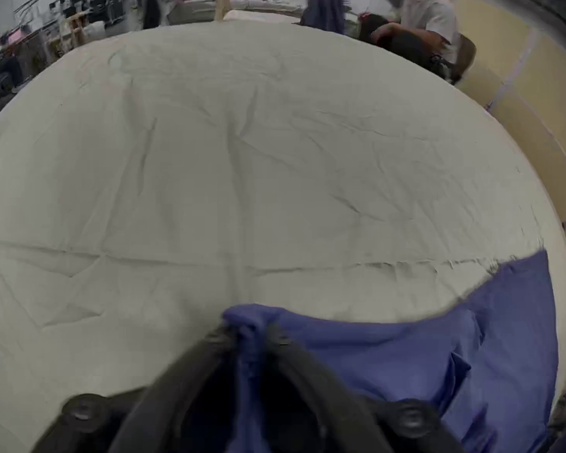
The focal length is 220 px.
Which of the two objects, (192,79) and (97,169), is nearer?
(97,169)

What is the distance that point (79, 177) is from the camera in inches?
5.18

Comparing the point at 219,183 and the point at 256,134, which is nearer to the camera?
the point at 219,183

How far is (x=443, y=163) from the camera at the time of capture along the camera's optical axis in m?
0.240

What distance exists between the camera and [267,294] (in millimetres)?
123

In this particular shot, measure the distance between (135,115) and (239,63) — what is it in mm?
183

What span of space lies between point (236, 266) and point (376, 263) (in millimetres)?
98

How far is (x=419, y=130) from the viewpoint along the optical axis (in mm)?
267

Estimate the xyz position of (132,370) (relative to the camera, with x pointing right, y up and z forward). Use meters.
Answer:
(-0.081, -0.082, 0.084)

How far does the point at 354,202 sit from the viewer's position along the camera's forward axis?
169 millimetres

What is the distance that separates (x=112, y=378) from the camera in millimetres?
78

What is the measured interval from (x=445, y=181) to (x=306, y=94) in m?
0.202

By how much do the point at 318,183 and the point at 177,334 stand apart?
0.144 metres

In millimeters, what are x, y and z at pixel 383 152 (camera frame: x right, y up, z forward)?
(109, 78, 212)

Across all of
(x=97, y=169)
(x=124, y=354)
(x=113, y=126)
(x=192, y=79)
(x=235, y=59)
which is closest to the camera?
(x=124, y=354)

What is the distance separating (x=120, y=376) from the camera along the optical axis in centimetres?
8.0

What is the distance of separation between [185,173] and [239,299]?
0.102 metres

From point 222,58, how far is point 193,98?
0.143 meters

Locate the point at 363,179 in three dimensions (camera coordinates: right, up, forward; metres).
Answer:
(0.072, 0.041, 0.185)

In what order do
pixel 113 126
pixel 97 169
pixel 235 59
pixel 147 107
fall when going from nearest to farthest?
pixel 97 169 < pixel 113 126 < pixel 147 107 < pixel 235 59

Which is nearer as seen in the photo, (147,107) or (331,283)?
(331,283)

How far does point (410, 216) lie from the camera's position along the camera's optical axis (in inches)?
6.95

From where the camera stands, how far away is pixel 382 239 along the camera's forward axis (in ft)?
0.520
